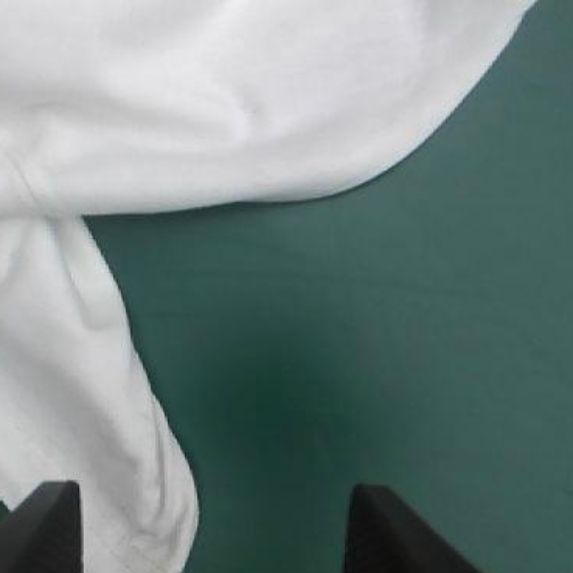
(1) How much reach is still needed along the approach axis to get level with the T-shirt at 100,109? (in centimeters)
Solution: 15.5 cm
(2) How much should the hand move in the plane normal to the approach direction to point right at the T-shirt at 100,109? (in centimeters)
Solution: left by 3.6 cm / up by 5.4 cm
